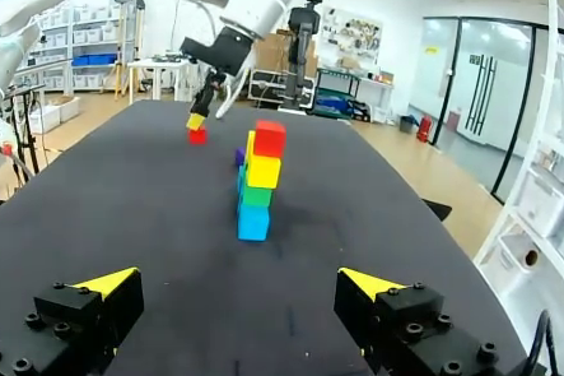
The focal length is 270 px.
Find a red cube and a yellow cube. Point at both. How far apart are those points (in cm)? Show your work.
Red cube: pixel (270, 133), depth ≈ 26.8 cm
Yellow cube: pixel (264, 168), depth ≈ 27.7 cm
Gap in the image plane ≈ 3.6 cm
Depth gap = 27.7 − 26.8 = 0.9 cm
Total distance = √(gap in the image plane² + depth gap²) = √(3.6² + 0.9²) = 3.7 cm
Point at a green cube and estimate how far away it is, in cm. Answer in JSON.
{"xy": [256, 196], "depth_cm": 28.7}
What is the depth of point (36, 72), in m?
2.248
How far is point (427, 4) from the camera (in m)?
3.516
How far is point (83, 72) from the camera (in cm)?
384.4
